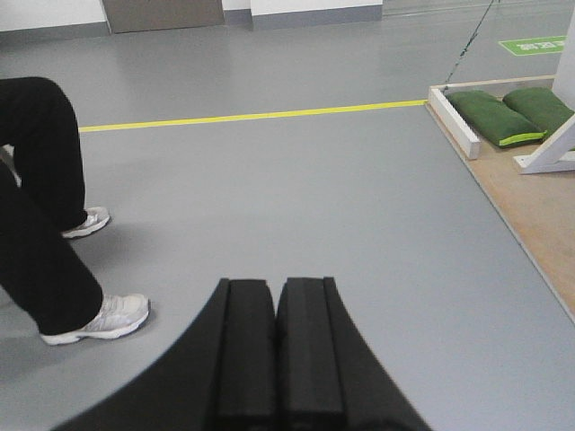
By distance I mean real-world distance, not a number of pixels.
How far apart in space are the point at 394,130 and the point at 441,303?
3.123 ft

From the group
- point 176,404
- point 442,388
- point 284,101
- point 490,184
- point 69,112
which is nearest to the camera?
point 176,404

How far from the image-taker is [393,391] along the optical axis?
0.100 meters

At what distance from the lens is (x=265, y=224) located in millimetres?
1507

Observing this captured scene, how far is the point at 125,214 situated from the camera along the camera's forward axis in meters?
1.626

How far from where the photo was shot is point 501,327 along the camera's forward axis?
1.112m

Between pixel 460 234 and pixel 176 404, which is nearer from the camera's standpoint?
pixel 176 404

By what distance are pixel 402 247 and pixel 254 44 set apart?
7.030ft

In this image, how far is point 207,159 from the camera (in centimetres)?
189.1

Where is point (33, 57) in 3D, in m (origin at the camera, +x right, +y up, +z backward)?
(-1.753, 1.006, -3.257)

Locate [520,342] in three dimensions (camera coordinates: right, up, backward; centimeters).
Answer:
(58.1, -34.9, -107.2)

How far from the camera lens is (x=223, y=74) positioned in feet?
8.766

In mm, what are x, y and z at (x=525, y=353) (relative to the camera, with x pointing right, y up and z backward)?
(579, -367, -1048)

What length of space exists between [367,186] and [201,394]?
5.215ft

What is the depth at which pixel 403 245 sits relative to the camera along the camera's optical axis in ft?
4.503

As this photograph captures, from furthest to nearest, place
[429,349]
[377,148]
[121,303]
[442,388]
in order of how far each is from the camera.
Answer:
[377,148] > [121,303] > [429,349] > [442,388]

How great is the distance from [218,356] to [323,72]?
258.3 centimetres

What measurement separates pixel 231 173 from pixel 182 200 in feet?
0.768

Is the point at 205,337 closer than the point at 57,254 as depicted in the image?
Yes

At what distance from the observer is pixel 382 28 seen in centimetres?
309.2

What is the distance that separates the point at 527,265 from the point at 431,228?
281 millimetres

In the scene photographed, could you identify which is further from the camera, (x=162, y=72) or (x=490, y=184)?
(x=162, y=72)

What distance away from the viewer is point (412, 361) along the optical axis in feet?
3.466
